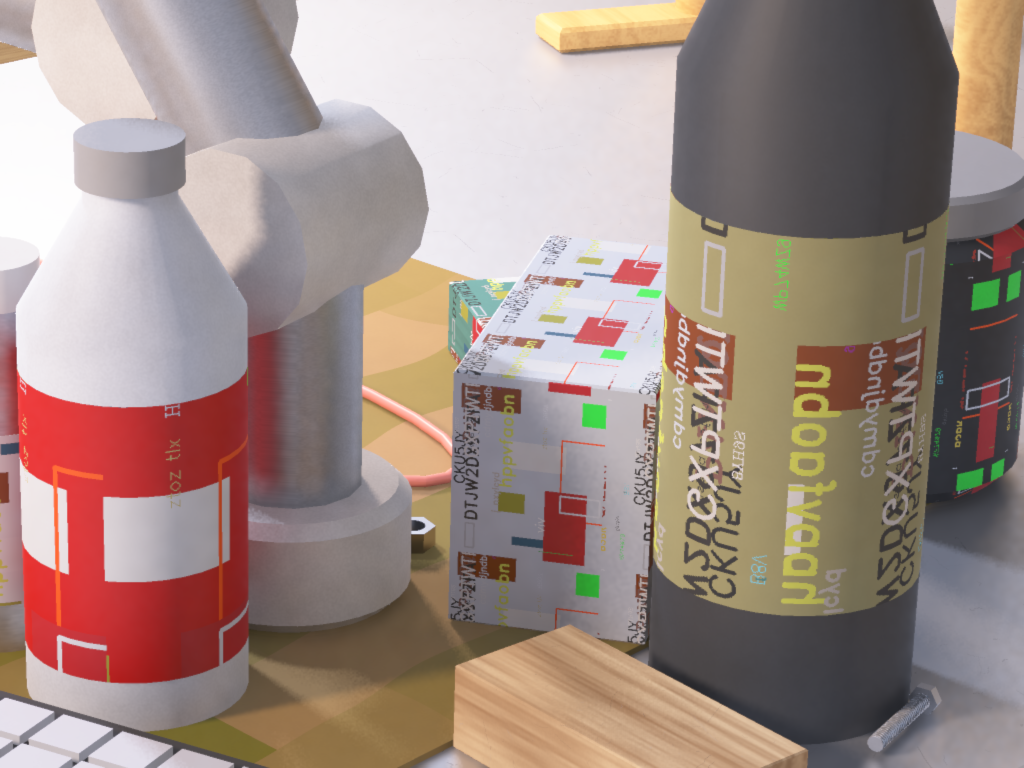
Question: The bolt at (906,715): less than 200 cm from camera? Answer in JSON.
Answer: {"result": true}

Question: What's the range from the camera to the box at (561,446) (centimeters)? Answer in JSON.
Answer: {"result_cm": 97.0}

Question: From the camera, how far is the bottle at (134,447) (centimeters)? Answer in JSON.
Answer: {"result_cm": 89.7}

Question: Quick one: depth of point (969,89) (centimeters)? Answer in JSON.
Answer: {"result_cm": 134.2}

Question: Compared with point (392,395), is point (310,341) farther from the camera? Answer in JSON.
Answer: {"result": false}

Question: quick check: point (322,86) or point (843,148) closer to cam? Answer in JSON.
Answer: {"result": "point (843,148)"}

